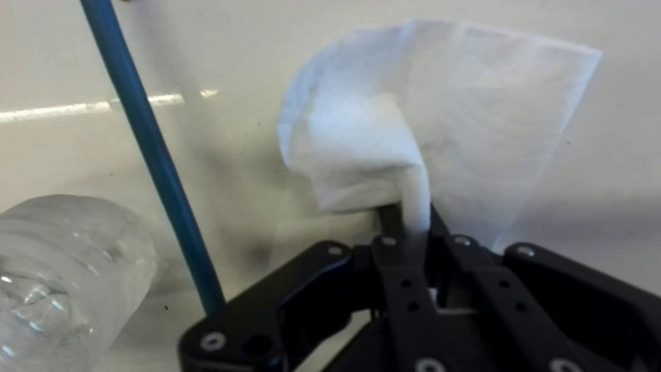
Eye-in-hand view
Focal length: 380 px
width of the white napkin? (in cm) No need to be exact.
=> About 8 cm.
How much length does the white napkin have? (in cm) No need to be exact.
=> Around 11 cm long.
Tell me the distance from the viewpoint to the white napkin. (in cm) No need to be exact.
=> It's roughly 15 cm from the lens.
